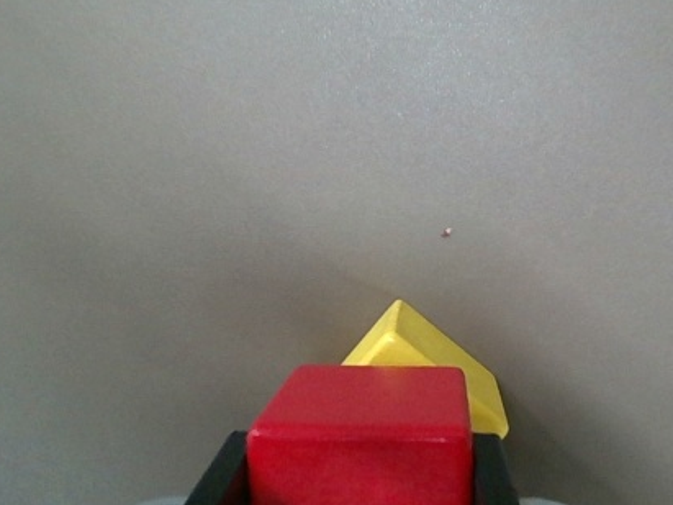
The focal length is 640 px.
In this image, the depth of the red block @ x=362, y=482 is roughly 14 cm.
Seen from the camera, pixel x=287, y=492 lies at a depth of 14 cm.
In camera coordinates, pixel x=480, y=84 has a depth of 22 cm.
